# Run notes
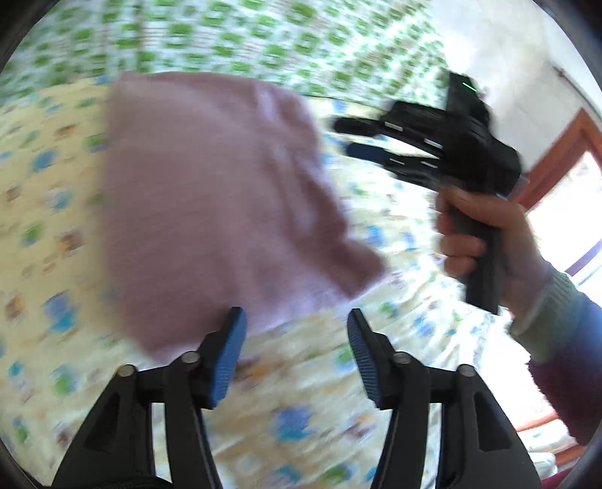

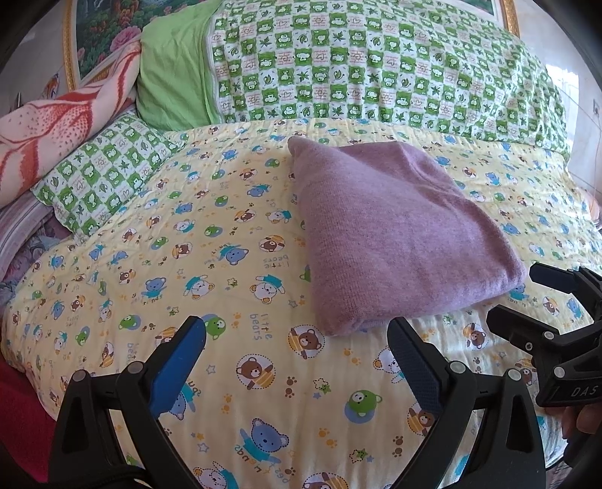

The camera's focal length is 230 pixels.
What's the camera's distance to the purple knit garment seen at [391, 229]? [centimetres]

20.8

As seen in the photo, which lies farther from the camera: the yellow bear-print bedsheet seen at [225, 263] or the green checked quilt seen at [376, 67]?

green checked quilt

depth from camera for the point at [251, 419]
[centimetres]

15.4

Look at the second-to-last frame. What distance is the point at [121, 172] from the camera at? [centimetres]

11.3

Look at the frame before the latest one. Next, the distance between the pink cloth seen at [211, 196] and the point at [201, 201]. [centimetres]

0.8

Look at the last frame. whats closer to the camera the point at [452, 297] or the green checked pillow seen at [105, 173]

point at [452, 297]

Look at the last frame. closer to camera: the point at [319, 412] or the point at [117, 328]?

point at [319, 412]

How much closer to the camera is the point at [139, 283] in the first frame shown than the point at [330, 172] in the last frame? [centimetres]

15.6

